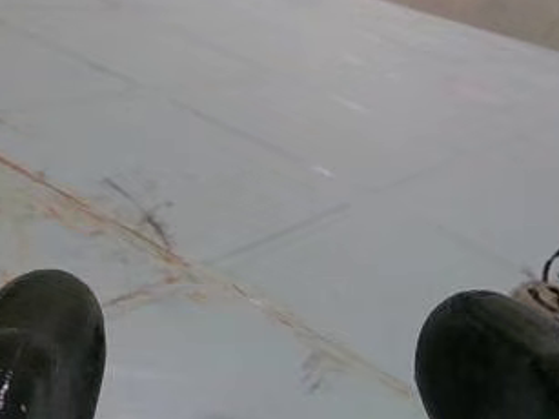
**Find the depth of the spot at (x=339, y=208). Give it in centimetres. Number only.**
29.3

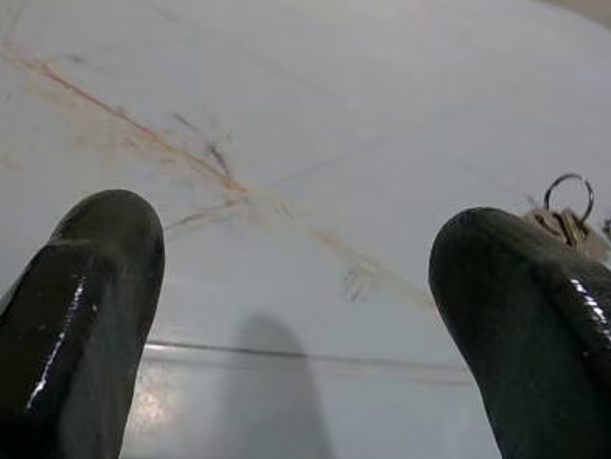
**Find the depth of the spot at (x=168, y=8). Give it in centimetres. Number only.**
35.6

